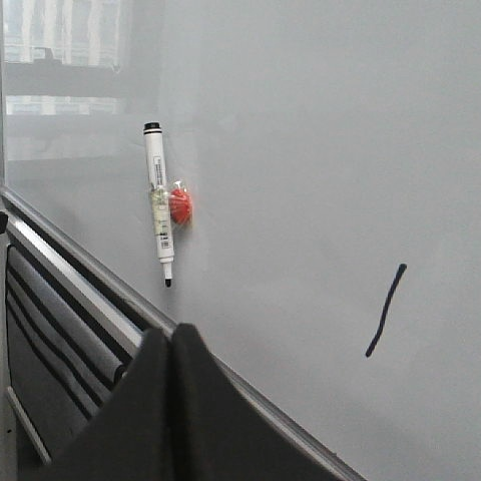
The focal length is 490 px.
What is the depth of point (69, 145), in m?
0.584
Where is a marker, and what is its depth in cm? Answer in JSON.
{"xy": [159, 205], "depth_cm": 39.6}
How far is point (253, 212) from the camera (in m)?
0.337
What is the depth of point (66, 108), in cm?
57.9
